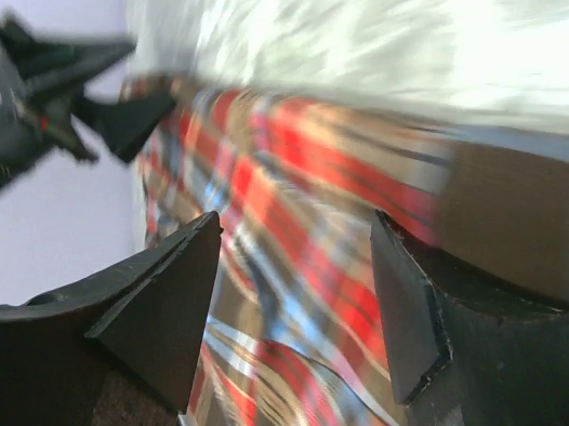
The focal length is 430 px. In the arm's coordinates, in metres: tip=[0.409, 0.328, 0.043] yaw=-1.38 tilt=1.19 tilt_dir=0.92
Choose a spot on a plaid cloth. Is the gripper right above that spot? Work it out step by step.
Plaid cloth: pixel (294, 171)
Going straight down, the gripper lands at: (346, 217)
Offset right in the picture ≈ -0.035 m
Offset up in the picture ≈ 0.014 m
Picture right, in the arm's axes = (cos(yaw), sin(yaw)) = (cos(-1.38), sin(-1.38)) = (0.190, -0.982)
Picture up, in the arm's axes = (-sin(yaw), cos(yaw)) = (0.982, 0.190)
Move = offset right · picture right + offset up · picture up = -0.035 · (0.190, -0.982) + 0.014 · (0.982, 0.190) = (0.007, 0.037) m
Target = tip + move = (0.409, 0.328) + (0.007, 0.037) = (0.416, 0.365) m
Distance to move = √(0.007² + 0.037²) = 0.038 m
Lined up (within 0.02 m)? 0.038 ≥ 0.02, so no
